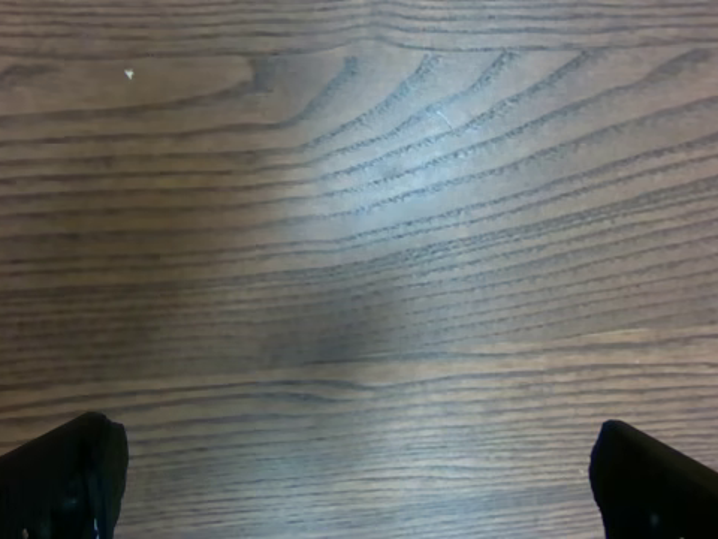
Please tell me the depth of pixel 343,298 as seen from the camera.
20.0 cm
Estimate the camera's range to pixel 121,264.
18.7 cm
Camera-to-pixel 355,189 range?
19.3 cm
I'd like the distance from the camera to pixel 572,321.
21.3 cm
